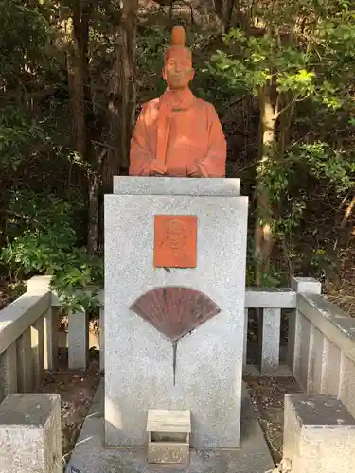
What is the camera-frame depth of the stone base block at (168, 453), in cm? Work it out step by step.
Opposite edges: (147, 453), (189, 453)
Real size parallel to the image plane ~ 24.3 cm
Size in the image = 189 - 147 = 42 px
Focal length ~ 470 px
Distance = focal length * real size / size in the image = 470 * 24.3 / 42 = 271.9 cm
